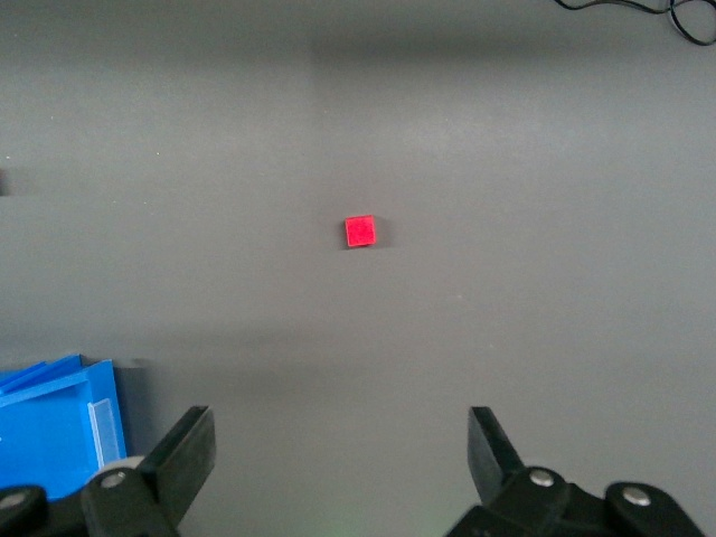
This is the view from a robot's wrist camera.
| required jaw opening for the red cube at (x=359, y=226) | 38 mm |
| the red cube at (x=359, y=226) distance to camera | 583 mm |
